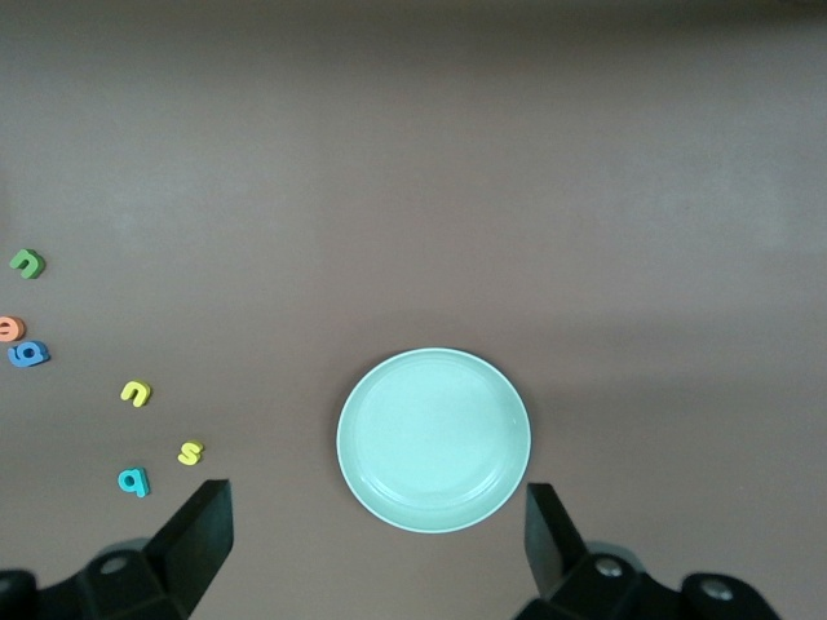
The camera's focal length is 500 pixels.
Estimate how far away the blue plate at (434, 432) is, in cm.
51.3
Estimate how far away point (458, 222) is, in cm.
51.0
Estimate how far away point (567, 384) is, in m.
0.53
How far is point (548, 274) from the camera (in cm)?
51.9
